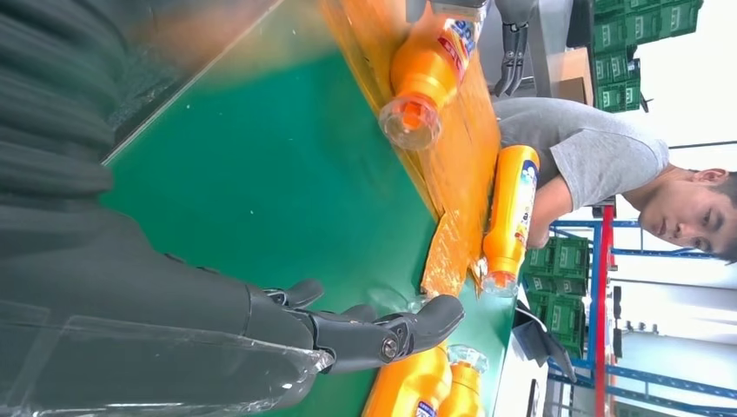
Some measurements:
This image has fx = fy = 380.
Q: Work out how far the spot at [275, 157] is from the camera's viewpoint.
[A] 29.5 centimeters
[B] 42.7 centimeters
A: [A]
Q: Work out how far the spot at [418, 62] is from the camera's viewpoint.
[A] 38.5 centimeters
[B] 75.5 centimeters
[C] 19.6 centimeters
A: [A]
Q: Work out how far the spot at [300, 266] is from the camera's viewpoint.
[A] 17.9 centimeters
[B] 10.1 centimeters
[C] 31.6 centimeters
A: [C]
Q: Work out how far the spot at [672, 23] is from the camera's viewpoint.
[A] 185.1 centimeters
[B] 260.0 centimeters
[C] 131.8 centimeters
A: [B]
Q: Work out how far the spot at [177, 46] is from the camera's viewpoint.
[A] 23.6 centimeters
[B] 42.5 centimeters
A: [A]
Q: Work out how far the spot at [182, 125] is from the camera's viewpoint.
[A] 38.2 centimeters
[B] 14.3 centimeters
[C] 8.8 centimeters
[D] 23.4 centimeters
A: [D]
